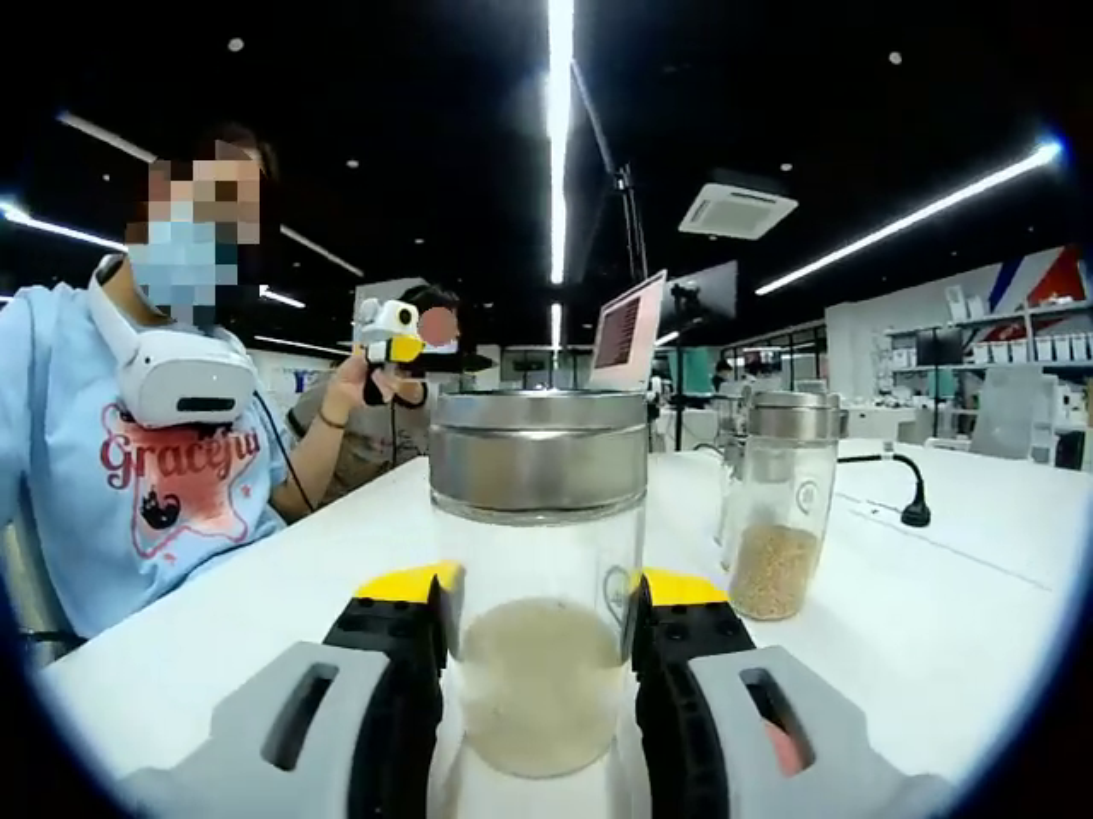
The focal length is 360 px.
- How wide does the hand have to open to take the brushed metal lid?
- Approximately 2.5 cm
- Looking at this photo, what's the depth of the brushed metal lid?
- Approximately 7.0 cm
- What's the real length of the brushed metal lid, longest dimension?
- Approximately 5.0 cm
